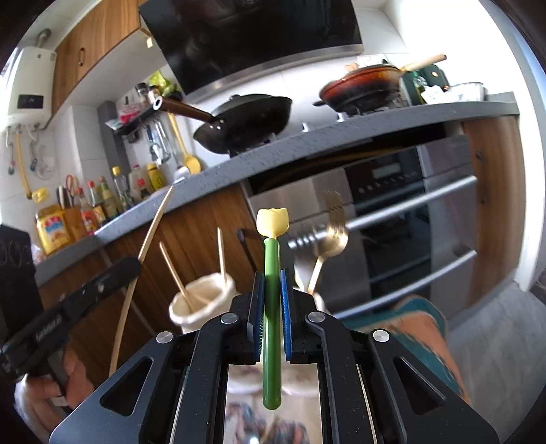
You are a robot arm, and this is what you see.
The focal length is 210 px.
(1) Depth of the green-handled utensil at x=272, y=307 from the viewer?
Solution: 107 mm.
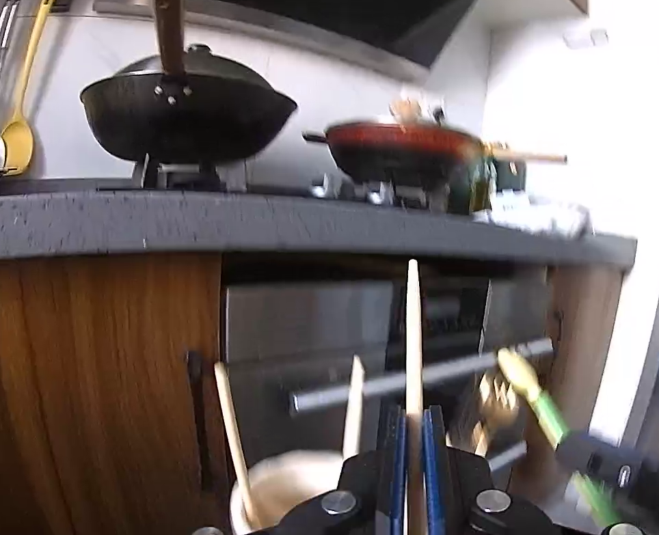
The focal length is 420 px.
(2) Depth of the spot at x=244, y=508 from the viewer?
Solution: 170 mm.
